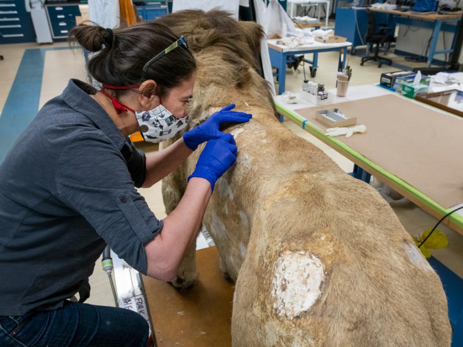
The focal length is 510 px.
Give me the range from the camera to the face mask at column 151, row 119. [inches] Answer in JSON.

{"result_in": 50.8}

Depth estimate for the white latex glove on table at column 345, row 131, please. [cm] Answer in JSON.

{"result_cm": 189.7}

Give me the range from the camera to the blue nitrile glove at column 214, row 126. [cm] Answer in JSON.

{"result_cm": 123.7}

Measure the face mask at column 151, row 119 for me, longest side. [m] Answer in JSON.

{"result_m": 0.227}

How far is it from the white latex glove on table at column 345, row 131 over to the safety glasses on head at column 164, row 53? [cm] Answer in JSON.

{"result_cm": 95.7}

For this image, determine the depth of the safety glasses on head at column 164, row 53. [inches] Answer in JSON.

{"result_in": 45.0}

